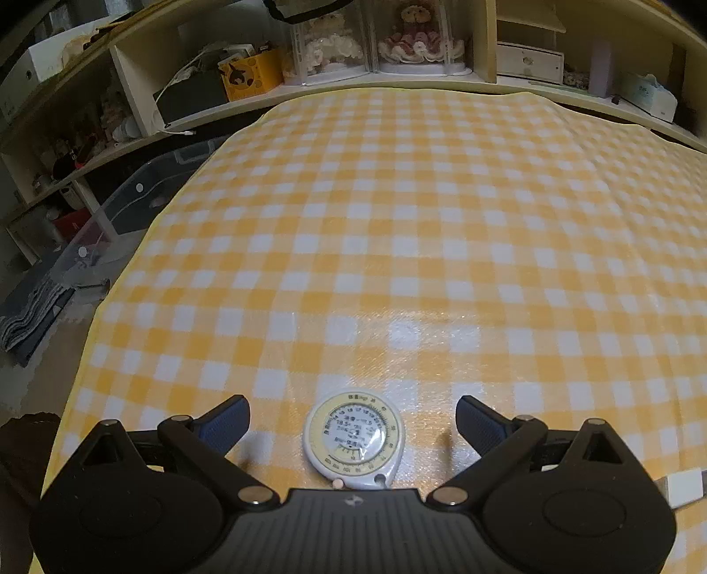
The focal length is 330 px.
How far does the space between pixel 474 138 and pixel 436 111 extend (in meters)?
0.092

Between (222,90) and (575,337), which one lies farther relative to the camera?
(222,90)

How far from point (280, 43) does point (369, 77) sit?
0.196 metres

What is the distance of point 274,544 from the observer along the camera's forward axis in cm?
4.7

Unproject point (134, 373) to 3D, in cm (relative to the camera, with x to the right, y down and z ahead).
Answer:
(-15.6, 3.7, 19.8)

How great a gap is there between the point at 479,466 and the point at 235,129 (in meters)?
0.681

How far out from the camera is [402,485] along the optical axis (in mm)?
154

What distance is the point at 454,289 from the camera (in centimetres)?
22.1

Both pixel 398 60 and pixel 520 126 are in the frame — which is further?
pixel 398 60

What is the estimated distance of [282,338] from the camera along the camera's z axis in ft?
0.683

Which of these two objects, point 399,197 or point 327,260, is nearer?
point 327,260

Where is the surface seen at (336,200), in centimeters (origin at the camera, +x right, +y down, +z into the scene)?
(-1.4, -11.0, 28.2)

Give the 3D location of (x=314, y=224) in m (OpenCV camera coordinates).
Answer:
(-0.031, -0.081, 0.265)

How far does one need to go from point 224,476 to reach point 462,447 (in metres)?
0.135

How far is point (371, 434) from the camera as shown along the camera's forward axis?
15.6 centimetres

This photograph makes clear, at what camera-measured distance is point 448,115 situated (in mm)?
371

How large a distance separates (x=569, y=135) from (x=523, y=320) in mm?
332

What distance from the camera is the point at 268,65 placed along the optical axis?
486 millimetres

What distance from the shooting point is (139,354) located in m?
0.206

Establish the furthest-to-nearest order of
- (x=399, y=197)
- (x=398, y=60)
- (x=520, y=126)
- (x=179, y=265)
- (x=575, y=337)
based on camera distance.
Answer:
1. (x=398, y=60)
2. (x=520, y=126)
3. (x=399, y=197)
4. (x=179, y=265)
5. (x=575, y=337)

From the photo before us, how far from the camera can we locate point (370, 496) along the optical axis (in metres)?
0.062

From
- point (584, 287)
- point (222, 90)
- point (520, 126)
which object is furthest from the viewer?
point (222, 90)

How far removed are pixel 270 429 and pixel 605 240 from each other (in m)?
0.322
